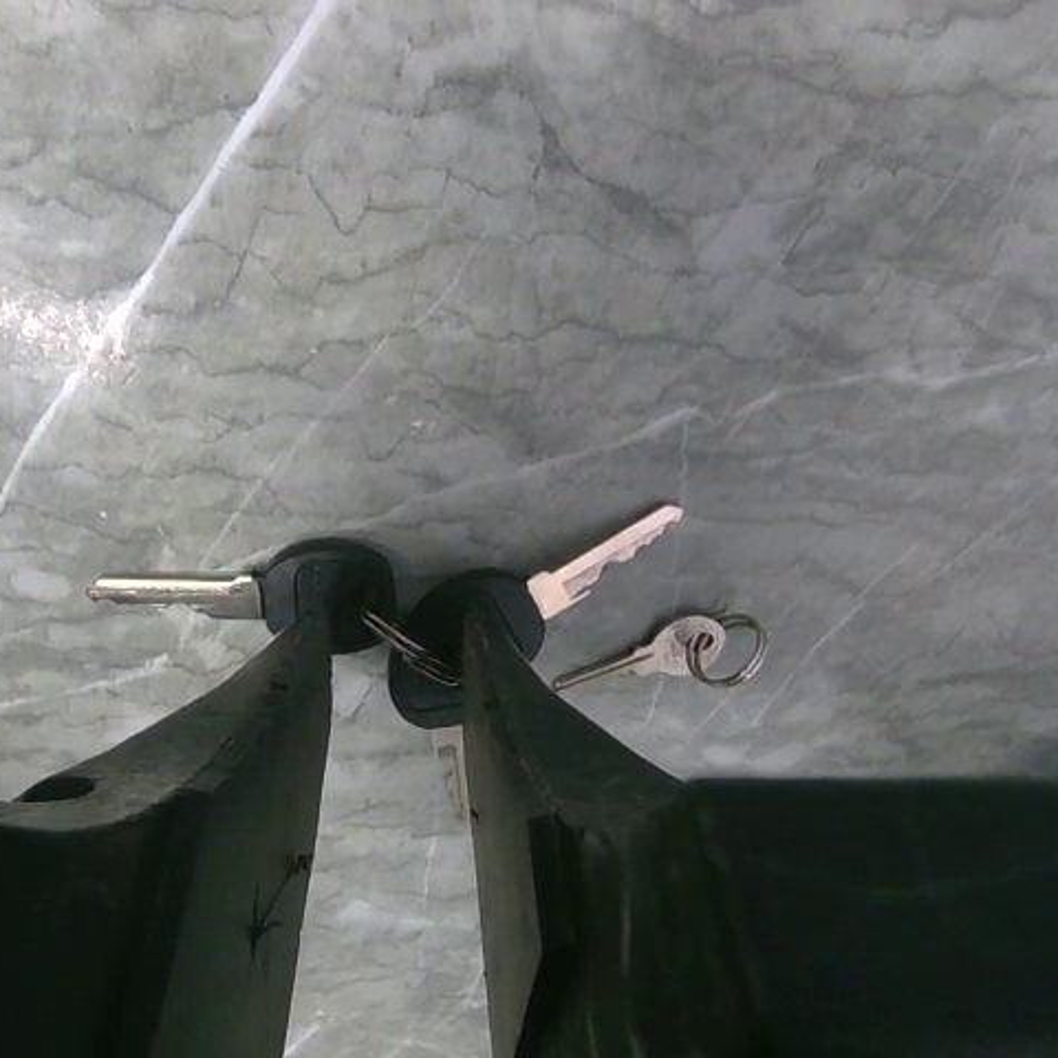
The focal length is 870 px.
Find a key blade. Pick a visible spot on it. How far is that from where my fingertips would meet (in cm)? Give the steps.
Where the fingertips would meet: pixel (392, 632), depth ≈ 14.9 cm
Key blade: pixel (228, 596), depth ≈ 15.8 cm
Ahead = object depth − fingertip depth = 15.8 − 14.9 = 0.9 cm
Right of the fingertips ≈ -3.0 cm
Down from the fingertips ≈ -0.5 cm
Distance = √(ahead² + right² + down²) = √(0.9² + (-3.0)² + (-0.5)²) = 3.2 cm
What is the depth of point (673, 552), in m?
0.161
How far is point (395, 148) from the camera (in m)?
0.125
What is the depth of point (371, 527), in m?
0.154
